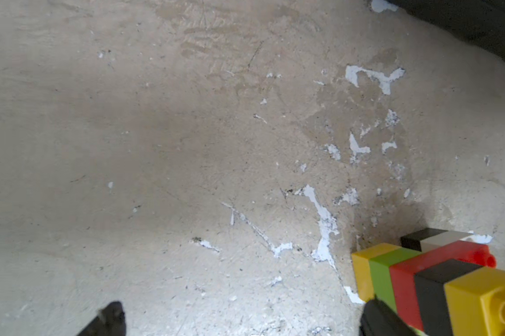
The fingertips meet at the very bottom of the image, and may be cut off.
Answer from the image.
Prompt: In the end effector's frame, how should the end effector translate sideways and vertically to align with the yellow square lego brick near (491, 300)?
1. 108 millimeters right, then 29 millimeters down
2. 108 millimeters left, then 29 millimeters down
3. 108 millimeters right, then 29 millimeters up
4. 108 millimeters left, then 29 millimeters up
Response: 1

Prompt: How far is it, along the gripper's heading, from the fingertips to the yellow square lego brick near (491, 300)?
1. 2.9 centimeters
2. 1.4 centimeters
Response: 1

